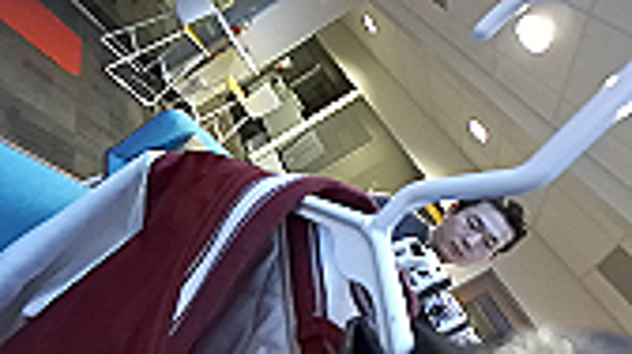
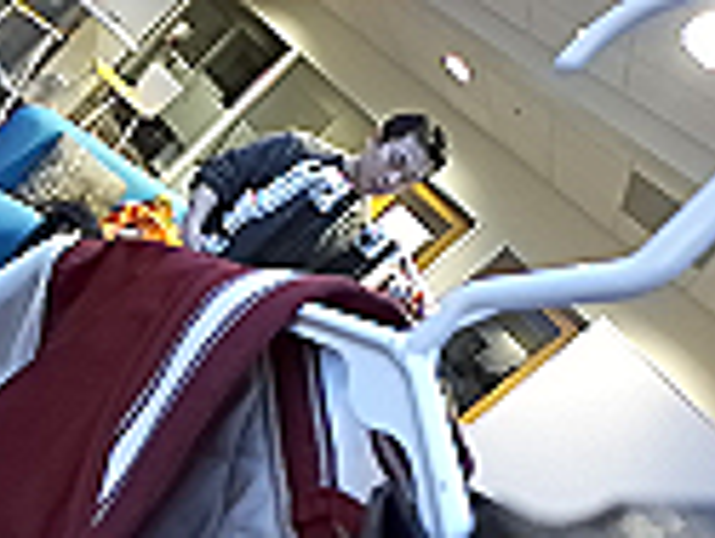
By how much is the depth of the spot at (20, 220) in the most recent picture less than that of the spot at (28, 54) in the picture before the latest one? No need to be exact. 1.0m.
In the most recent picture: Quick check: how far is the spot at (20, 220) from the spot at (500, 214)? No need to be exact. 3.3m.
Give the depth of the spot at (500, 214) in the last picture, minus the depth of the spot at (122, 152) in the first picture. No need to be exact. 2.5m.
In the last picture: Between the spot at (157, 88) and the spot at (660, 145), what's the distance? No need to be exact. 3.1m.
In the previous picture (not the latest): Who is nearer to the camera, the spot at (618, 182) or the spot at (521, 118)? The spot at (618, 182).
